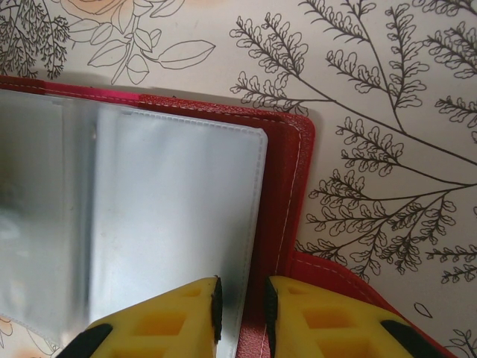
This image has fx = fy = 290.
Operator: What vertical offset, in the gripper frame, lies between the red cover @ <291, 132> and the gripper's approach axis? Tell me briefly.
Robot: Jog 4.8 cm up.
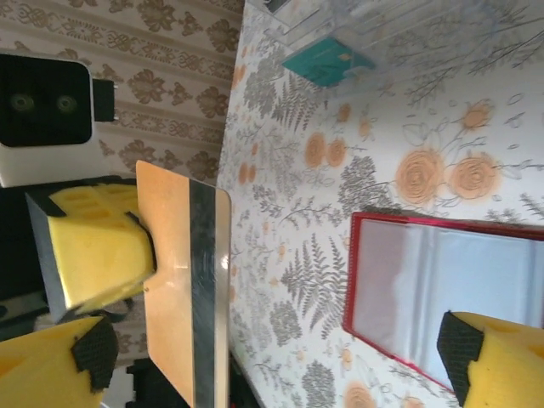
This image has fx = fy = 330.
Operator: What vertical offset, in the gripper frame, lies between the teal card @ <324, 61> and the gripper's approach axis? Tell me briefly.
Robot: Jog 6.1 cm up.
